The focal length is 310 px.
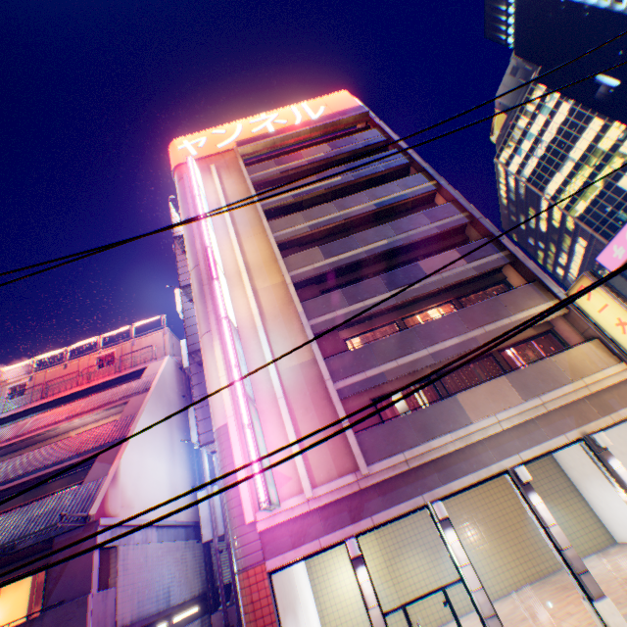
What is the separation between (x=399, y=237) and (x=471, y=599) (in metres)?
14.1

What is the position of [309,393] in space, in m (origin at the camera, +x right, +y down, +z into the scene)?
(-0.17, 3.14, 12.32)

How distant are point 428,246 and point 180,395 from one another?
17.4m

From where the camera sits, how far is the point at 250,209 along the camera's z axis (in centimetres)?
1931

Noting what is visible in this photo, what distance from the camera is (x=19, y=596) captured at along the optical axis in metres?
10.7

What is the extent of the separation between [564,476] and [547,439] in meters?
8.55

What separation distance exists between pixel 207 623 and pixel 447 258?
65.2ft

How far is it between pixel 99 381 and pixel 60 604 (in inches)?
528

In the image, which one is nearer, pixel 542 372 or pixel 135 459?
pixel 542 372

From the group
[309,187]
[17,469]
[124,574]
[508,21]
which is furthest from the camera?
[508,21]

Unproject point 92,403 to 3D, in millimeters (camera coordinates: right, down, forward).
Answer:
(-12211, 4955, 17328)

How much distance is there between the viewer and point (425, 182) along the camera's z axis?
18.5 m

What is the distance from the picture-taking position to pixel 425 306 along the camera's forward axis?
50.2 feet

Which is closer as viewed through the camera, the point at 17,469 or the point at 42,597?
the point at 42,597

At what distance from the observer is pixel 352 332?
1498 cm

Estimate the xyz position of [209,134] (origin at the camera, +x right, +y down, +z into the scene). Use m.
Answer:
(-8.37, -14.34, 25.14)

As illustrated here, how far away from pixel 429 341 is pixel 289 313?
6212 mm

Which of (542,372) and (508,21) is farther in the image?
(508,21)

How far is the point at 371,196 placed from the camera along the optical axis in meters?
18.3

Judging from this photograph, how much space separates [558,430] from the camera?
1059cm

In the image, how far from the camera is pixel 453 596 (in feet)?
46.1

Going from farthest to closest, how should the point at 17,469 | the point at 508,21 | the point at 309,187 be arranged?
the point at 508,21, the point at 309,187, the point at 17,469

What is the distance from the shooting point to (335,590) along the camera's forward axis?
14641 millimetres
